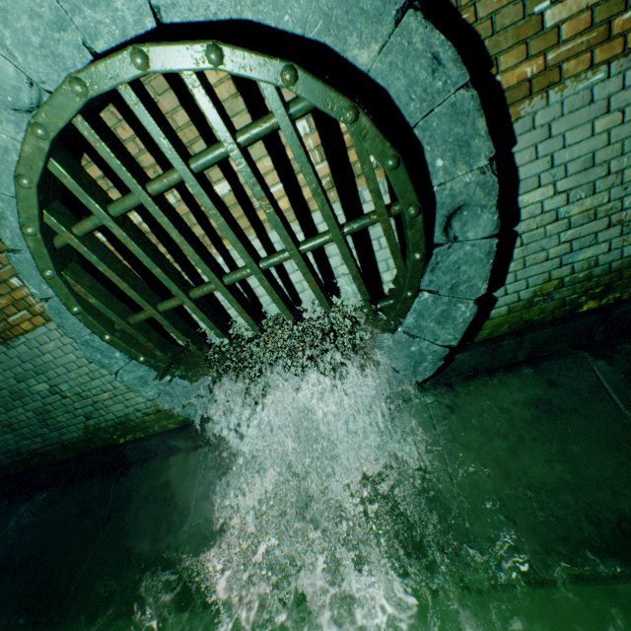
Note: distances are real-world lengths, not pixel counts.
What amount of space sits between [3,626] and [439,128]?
576cm

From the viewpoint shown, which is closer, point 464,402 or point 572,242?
point 572,242

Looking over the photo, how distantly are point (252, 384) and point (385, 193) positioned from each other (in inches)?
78.3

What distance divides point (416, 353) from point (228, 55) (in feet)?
7.12

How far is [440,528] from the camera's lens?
2.21 m

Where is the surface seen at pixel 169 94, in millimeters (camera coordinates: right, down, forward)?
(-887, -1341, 1912)

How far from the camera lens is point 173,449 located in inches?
145

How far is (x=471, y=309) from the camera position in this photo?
2277mm

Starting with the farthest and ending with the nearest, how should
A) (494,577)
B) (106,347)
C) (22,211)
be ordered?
(106,347) → (494,577) → (22,211)

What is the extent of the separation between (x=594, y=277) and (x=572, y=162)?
0.91m

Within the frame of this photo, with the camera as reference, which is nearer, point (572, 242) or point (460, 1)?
point (460, 1)

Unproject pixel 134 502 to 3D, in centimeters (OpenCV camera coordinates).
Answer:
(-203, 209, 354)

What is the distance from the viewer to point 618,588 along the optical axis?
174 cm

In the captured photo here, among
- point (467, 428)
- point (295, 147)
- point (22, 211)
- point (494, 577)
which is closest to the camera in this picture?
point (295, 147)

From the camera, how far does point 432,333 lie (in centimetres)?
241

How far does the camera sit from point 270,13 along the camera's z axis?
1486 mm

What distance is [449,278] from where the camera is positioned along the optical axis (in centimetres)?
218

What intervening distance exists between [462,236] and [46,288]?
3097mm

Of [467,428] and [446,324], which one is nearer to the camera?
[446,324]

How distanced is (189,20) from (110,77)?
1.59 feet

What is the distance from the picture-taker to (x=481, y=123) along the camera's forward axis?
1.72m

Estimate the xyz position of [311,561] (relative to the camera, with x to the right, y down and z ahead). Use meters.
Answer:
(-0.03, 1.87, 2.39)

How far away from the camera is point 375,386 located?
271 cm
